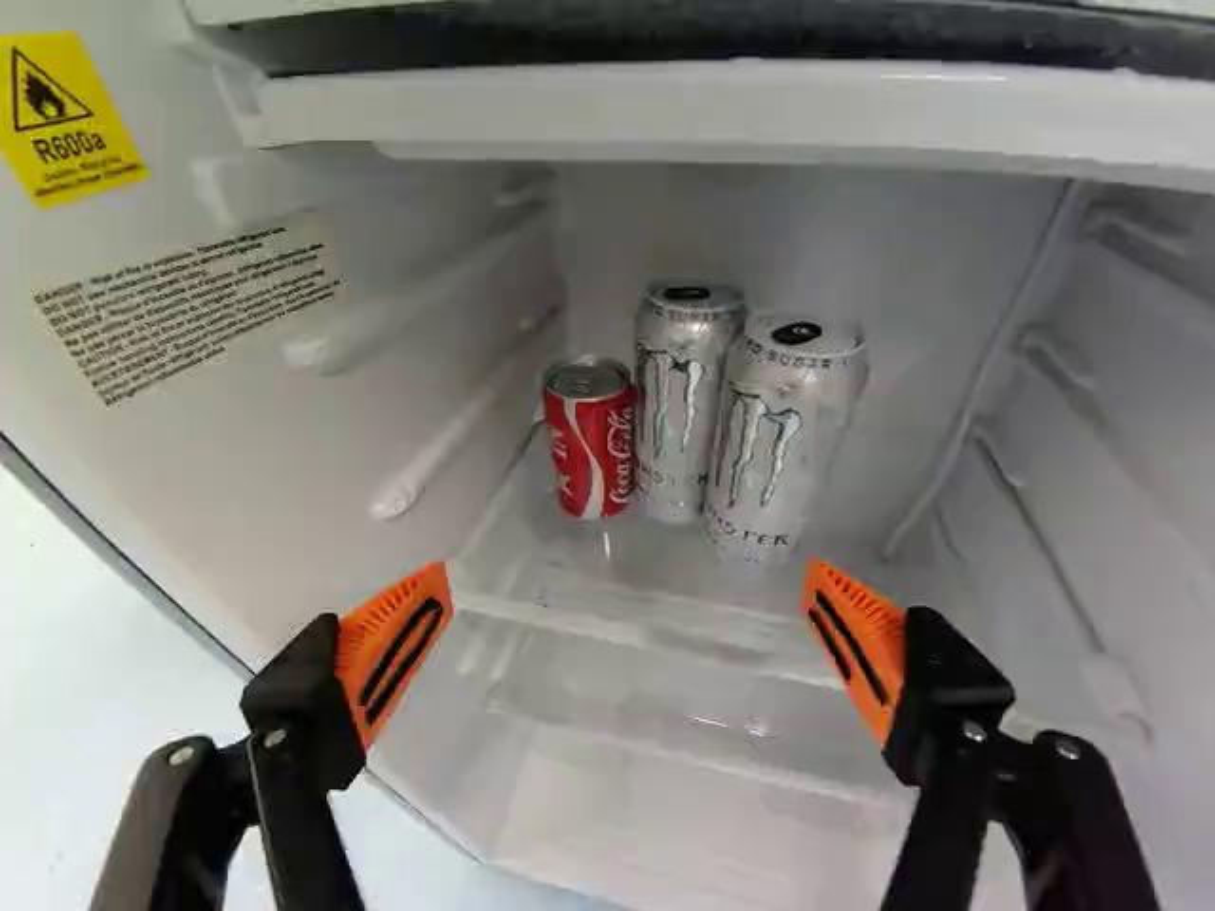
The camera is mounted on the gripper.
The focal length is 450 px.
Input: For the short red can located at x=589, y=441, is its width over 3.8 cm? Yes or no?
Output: Yes
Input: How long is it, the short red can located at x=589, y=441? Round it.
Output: About 11 cm
